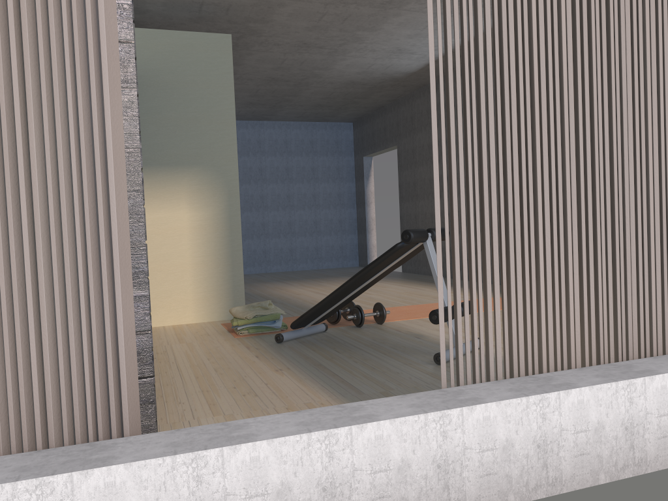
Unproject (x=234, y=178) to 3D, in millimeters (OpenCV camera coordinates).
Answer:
(-881, -638, 5124)

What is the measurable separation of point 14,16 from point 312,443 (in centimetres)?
129

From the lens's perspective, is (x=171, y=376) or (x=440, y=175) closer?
(x=171, y=376)

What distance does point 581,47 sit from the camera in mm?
2019

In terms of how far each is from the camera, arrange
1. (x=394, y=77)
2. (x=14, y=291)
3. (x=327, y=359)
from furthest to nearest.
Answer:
1. (x=394, y=77)
2. (x=327, y=359)
3. (x=14, y=291)

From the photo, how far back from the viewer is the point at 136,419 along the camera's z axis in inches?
61.2

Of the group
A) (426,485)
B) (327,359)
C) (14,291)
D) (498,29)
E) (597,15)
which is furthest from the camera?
(327,359)

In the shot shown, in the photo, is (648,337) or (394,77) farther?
(394,77)

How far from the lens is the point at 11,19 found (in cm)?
141

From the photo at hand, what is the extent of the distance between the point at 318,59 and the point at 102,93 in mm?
5625

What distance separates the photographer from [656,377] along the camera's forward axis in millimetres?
1853

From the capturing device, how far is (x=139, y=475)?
133cm

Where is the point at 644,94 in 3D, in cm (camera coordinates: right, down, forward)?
(113, -57, 211)

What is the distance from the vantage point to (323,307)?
3.82m

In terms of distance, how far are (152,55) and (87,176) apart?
380cm

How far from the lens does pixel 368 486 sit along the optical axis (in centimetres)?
153

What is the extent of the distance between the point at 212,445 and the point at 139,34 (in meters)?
4.32

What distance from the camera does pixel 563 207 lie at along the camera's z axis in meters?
2.00

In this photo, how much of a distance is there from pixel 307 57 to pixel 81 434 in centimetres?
591

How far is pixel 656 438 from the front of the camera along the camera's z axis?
73.1 inches

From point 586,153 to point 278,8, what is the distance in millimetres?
3924

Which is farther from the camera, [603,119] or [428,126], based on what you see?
[428,126]

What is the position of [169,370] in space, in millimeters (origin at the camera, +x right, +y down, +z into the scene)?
(-945, 689, 3332)
